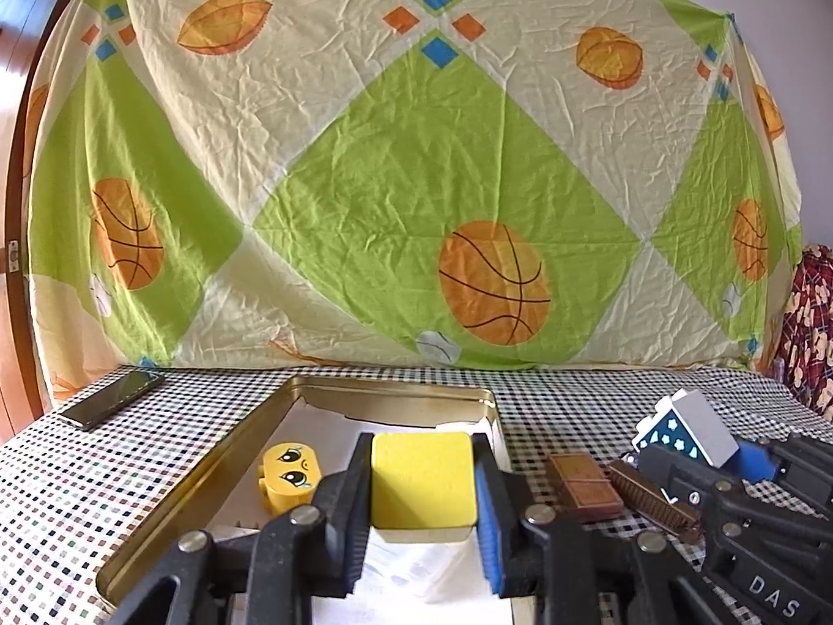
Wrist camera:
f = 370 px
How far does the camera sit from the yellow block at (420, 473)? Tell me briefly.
Estimated at 9.9 centimetres.

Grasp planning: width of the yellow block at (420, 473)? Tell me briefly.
About 2.8 centimetres across.

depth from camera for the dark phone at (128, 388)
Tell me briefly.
Estimated at 37.6 centimetres.

